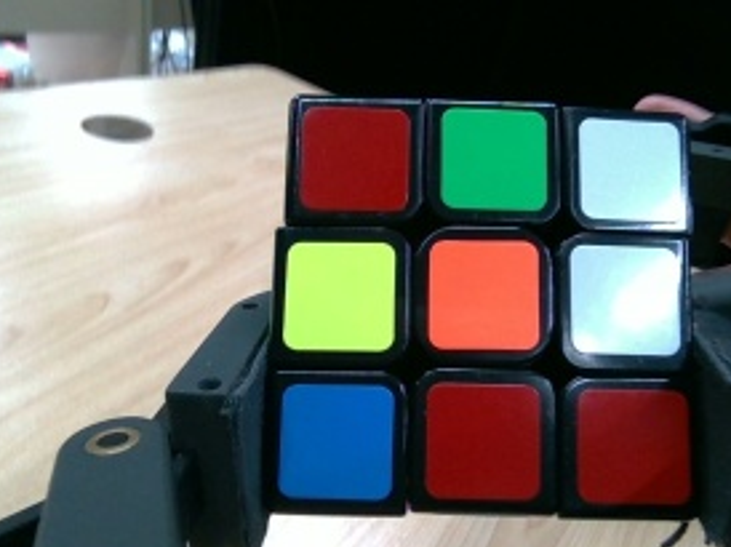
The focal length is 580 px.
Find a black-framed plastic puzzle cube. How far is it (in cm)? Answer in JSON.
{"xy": [486, 302], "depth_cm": 8.4}
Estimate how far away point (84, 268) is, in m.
0.292
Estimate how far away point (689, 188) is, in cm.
8.6
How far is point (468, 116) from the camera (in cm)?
8.7
